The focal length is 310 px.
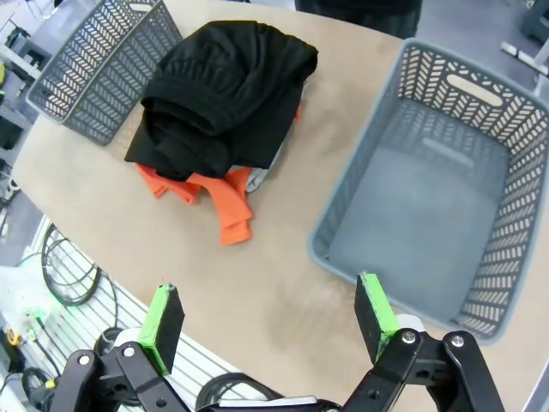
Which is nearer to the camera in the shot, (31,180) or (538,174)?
(538,174)

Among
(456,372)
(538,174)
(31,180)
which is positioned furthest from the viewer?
(31,180)

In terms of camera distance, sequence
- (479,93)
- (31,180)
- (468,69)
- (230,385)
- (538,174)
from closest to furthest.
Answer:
(538,174), (468,69), (479,93), (230,385), (31,180)

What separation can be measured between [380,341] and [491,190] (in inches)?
15.70

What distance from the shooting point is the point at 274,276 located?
1.368 ft

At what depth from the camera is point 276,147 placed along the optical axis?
1.258ft

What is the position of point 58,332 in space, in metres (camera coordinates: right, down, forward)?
(-0.561, 0.304, 0.635)

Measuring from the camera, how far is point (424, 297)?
36.6 cm

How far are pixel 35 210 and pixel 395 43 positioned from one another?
7.527 ft

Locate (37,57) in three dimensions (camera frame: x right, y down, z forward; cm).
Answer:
(-213.2, -141.2, 195.2)

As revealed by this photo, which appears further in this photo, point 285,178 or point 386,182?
point 285,178

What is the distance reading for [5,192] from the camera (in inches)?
68.29

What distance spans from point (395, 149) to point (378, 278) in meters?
0.181

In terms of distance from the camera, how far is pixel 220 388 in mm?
524

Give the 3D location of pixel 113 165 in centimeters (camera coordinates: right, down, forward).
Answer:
(-29.9, -9.3, 52.4)

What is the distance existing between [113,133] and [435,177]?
562 millimetres

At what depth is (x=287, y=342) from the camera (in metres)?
0.393

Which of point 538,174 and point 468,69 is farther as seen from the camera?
point 468,69

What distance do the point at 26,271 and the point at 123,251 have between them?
447 mm

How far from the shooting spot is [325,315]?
0.391m

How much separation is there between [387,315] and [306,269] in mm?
312

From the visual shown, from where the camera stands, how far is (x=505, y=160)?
376mm

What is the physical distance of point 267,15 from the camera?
0.534 metres
